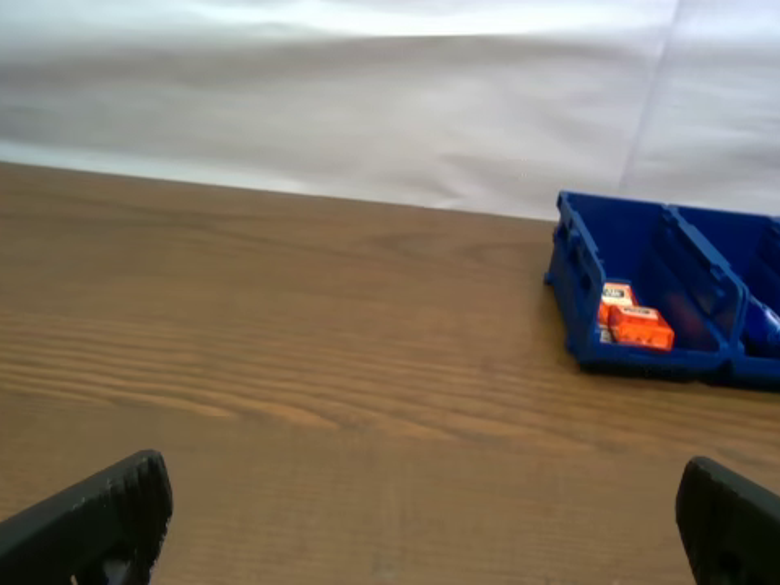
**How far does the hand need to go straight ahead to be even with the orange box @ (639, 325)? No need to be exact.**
around 0.26 m

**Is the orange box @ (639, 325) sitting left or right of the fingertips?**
right

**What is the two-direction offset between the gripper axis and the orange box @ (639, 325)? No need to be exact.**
right: 0.14 m; down: 0.11 m

